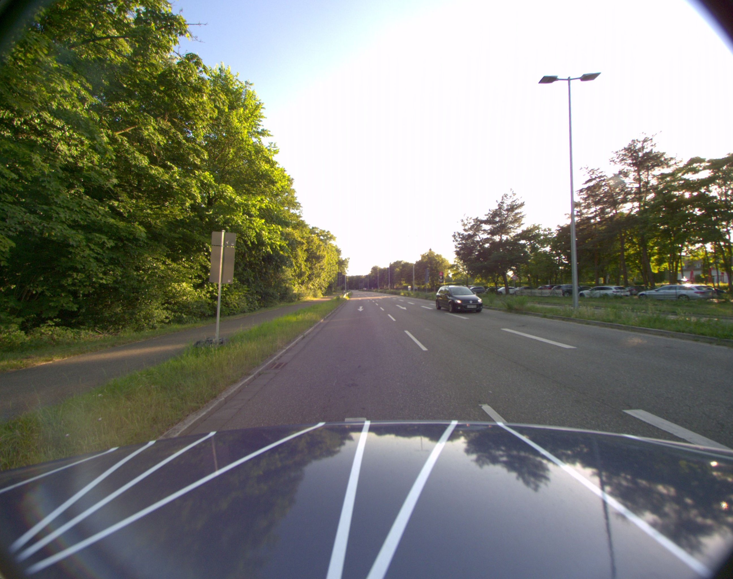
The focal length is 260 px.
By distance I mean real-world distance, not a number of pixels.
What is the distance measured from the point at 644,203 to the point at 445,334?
40.0 meters

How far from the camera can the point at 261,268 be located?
68.3 feet

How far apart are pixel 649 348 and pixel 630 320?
303 centimetres

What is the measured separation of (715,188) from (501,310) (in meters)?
34.7

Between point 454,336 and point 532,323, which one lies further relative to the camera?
point 532,323

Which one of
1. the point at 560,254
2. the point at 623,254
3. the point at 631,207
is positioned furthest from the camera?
the point at 560,254

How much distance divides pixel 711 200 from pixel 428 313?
3608cm

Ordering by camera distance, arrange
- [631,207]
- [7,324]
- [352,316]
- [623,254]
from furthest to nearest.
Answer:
[623,254], [631,207], [352,316], [7,324]

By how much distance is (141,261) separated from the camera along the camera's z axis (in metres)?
9.12

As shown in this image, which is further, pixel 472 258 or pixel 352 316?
pixel 472 258

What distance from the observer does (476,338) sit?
26.7 ft

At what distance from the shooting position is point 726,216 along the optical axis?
25404 mm

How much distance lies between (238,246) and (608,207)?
46899mm

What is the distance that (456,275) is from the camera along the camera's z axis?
54.6 metres

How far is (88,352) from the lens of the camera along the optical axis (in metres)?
6.27

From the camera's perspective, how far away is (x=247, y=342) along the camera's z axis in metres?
7.23

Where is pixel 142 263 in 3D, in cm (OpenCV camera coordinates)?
(-768, -100, 879)

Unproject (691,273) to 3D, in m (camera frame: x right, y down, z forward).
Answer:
(76.98, -4.44, 61.16)

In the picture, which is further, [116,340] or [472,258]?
[472,258]

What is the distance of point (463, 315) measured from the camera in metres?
14.0

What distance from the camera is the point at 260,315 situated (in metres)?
15.5

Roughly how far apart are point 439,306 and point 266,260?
1178cm

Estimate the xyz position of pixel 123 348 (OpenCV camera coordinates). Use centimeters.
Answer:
(-659, 151, 693)
